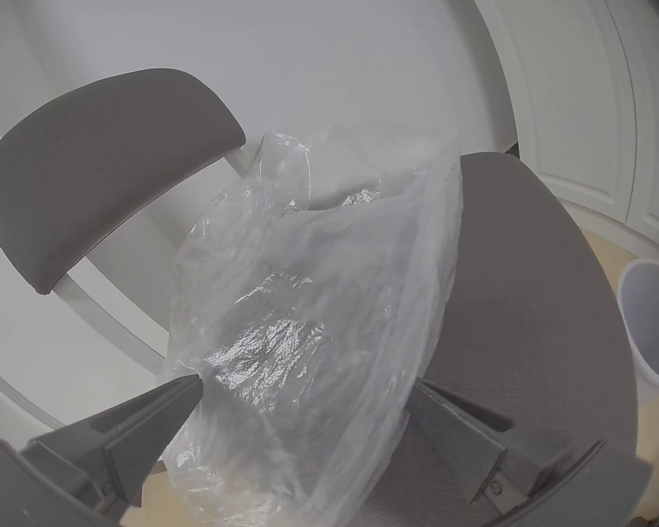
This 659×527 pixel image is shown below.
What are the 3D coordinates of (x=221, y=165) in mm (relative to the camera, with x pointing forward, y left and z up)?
(459, 250, 236)

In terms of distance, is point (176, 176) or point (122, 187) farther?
point (176, 176)

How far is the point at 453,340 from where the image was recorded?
0.11 metres

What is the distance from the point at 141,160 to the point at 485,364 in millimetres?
359

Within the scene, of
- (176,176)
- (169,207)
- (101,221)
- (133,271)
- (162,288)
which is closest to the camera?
(101,221)

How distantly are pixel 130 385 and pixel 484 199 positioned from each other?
426mm

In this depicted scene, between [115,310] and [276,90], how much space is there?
55.5 centimetres

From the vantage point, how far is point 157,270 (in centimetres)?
36.3

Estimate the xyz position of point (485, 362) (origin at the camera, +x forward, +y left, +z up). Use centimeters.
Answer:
(9.1, -7.8, -4.7)

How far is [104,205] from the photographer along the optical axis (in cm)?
15.4

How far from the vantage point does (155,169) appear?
0.21 m

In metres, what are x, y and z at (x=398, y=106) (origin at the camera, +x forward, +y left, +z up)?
(0.572, -0.218, 0.467)

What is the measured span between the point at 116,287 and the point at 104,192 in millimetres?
155

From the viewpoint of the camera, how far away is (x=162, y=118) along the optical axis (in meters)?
0.21

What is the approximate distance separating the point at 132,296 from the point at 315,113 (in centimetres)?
56.8

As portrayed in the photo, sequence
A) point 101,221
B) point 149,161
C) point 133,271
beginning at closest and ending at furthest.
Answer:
point 101,221, point 149,161, point 133,271

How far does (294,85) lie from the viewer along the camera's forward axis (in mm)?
450

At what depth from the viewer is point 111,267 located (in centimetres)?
24.0

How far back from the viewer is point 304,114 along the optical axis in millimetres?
491

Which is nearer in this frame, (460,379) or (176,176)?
(460,379)

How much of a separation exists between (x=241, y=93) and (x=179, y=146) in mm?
296

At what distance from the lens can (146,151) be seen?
0.644 feet

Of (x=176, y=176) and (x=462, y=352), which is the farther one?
(x=176, y=176)
